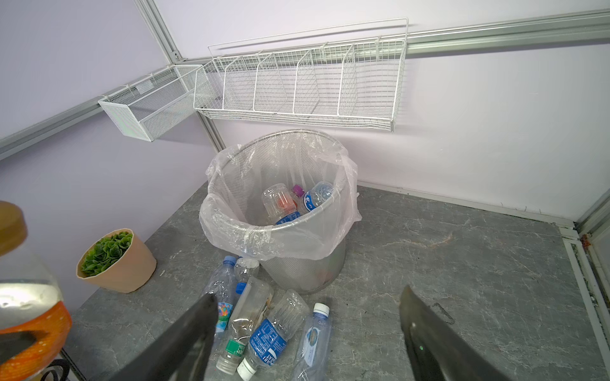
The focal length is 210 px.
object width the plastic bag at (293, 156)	25.9 centimeters
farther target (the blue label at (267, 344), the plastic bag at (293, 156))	The plastic bag
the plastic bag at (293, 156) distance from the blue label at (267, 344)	36.5 centimeters
